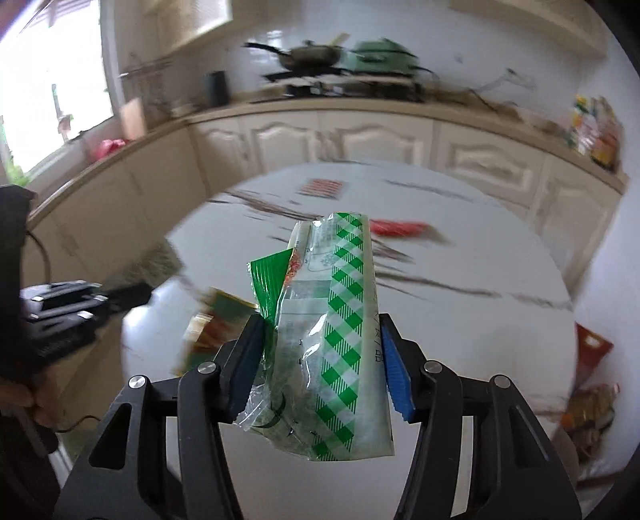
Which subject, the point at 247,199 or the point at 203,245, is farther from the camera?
the point at 247,199

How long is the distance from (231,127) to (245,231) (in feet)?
2.934

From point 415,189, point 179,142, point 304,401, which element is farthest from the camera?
point 179,142

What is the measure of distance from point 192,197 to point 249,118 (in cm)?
56.7

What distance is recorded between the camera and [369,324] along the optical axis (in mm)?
95

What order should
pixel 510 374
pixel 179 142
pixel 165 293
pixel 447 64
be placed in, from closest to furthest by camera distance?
pixel 510 374, pixel 165 293, pixel 447 64, pixel 179 142

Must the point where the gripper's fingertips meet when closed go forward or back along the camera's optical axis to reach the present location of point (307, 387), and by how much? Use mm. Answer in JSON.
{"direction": "back", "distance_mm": 48}

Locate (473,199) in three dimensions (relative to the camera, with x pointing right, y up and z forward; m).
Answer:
(0.244, 0.091, 0.327)

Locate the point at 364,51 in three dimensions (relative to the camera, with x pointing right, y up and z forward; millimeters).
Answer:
(158, 693, 604)

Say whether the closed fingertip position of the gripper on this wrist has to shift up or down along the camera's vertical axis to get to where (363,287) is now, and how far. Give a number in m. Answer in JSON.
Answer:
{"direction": "up", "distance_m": 0.024}

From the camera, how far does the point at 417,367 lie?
0.230 feet

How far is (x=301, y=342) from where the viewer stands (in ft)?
0.310

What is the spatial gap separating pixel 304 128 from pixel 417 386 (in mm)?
915

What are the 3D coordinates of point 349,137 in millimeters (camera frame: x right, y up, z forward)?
(107, 411, 768)

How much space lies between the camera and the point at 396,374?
0.075 m

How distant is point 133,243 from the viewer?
93.4cm

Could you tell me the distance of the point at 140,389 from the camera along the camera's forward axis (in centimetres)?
5.3

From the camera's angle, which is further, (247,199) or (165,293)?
(247,199)

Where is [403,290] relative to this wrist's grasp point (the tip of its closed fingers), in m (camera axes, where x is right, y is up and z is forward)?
(0.078, 0.007, 0.087)

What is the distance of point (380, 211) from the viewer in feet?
1.027

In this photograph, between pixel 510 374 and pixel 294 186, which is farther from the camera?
pixel 294 186

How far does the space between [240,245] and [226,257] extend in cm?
2.4

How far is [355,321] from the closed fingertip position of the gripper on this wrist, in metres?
0.038

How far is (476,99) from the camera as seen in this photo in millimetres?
792

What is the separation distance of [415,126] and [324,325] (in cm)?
74.9

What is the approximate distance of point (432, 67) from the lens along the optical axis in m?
0.798

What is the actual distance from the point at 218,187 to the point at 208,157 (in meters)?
0.188
